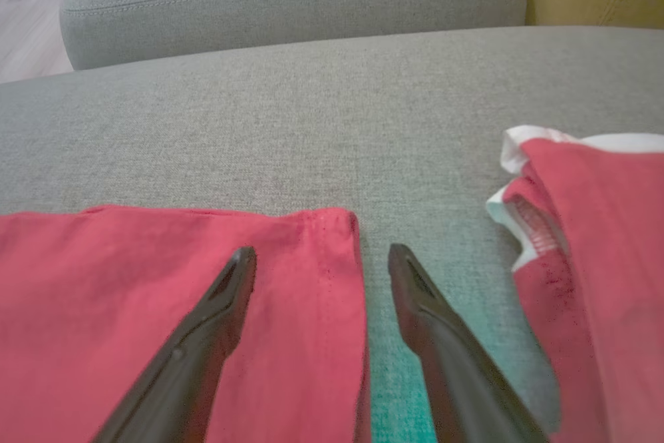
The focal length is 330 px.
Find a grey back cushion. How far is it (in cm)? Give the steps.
Location: (146, 10)
Edge pixels: (60, 16), (523, 16)
Size in pixels = 523 - 60 = 463 px
True size ≈ 51.9 cm
Distance = focal length · true size / size in pixels = 330 · 51.9 / 463 = 37.0 cm
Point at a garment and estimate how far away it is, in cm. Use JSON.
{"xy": [617, 207], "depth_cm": 8.2}
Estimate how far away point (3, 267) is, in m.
0.120
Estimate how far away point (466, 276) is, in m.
0.113
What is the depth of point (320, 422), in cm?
8.9
